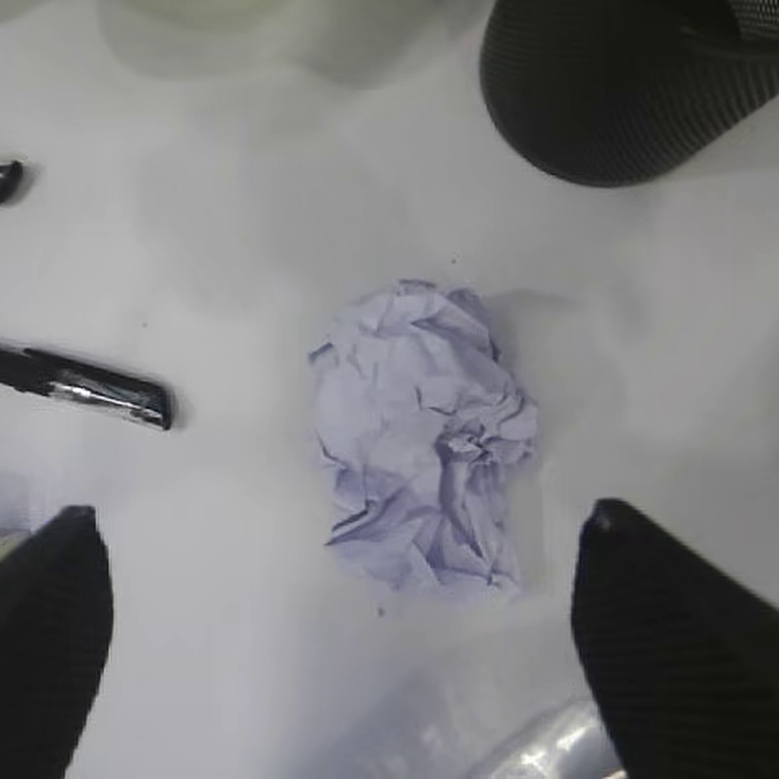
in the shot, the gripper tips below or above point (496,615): Above.
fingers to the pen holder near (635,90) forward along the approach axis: 9 cm.
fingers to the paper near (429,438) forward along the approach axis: 8 cm.
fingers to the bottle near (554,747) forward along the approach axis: 7 cm.
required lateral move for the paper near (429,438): Right.
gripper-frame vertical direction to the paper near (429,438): Down.
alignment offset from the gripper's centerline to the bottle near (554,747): 7 cm right / 13 cm down.
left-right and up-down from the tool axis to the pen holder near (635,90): 7 cm right / 5 cm up.
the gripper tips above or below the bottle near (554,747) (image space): Above.
